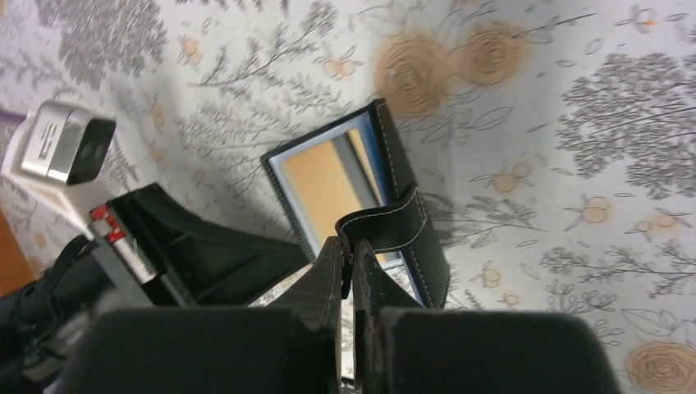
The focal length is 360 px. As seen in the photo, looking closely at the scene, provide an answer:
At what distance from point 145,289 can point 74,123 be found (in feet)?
0.327

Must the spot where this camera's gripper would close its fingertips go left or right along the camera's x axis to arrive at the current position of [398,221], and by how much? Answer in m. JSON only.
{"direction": "right", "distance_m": 0.023}

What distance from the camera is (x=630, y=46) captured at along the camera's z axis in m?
0.156

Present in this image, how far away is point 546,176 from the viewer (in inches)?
7.41

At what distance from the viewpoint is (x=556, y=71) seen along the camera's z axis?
17.0 cm

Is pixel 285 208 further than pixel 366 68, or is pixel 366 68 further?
pixel 285 208

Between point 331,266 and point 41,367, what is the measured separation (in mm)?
214

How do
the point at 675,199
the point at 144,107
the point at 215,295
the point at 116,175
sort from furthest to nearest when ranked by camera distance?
1. the point at 116,175
2. the point at 144,107
3. the point at 215,295
4. the point at 675,199

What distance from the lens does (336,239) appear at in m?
0.136

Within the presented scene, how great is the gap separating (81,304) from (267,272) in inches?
4.27

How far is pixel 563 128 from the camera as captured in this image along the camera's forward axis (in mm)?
177

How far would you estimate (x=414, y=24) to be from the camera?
0.606ft

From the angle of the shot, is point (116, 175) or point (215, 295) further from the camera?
point (116, 175)

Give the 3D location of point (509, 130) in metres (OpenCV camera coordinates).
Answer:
(0.083, -0.037, 0.187)

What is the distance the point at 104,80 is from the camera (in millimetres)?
280

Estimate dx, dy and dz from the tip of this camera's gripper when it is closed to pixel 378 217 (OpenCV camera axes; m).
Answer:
(0.013, -0.011, 0.010)

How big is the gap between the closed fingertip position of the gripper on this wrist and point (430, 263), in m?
0.065

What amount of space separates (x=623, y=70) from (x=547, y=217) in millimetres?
79

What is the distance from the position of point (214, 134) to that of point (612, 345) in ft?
0.958

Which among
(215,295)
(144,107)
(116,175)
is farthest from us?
(116,175)

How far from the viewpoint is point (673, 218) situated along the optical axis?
0.570ft

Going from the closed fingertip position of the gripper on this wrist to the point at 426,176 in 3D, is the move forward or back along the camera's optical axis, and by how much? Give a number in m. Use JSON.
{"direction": "forward", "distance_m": 0.063}

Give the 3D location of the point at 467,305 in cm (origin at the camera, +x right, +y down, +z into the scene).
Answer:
(7.6, 6.9, 23.3)

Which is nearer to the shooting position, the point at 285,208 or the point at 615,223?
the point at 615,223

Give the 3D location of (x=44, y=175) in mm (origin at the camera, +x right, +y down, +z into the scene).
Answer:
(-166, -14, 190)

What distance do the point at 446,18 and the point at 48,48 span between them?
320 millimetres

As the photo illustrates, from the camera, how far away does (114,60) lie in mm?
269
